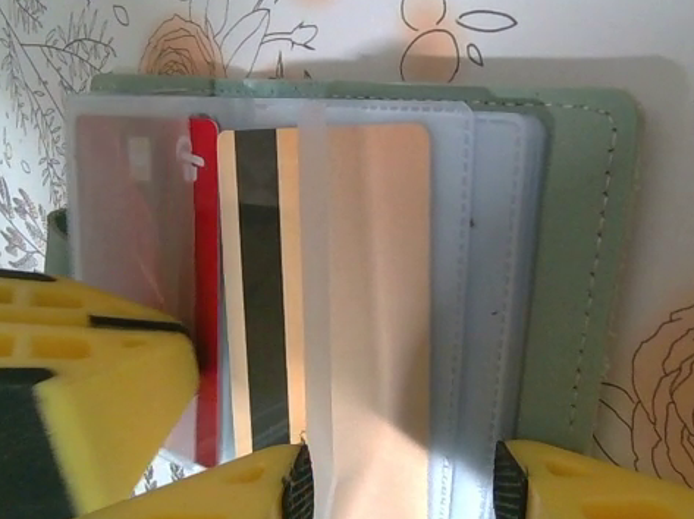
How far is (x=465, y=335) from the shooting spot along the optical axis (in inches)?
3.62

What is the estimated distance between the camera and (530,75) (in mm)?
89

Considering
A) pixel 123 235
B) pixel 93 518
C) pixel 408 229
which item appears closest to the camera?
pixel 93 518

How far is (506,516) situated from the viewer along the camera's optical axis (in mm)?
85

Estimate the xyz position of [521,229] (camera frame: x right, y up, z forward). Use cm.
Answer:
(2.7, 0.5, 8.5)

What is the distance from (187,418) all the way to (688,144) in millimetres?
129

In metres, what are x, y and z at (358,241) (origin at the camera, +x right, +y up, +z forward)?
(0.002, 0.003, 0.101)

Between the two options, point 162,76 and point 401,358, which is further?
point 162,76

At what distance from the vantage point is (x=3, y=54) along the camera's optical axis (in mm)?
228

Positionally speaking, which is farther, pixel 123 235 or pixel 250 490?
pixel 123 235

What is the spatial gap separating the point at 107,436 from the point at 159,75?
96 mm

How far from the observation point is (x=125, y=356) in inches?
4.62

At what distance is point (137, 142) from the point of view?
14.2 centimetres

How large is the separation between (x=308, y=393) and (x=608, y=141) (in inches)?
2.86

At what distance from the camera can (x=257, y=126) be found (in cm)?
11.7

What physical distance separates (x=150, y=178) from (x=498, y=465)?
102mm

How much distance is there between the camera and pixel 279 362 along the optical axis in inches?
4.74

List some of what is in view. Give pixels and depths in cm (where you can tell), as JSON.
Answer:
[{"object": "clear sleeve", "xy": [452, 339]}, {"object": "orange card", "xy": [371, 339], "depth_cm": 10.2}]
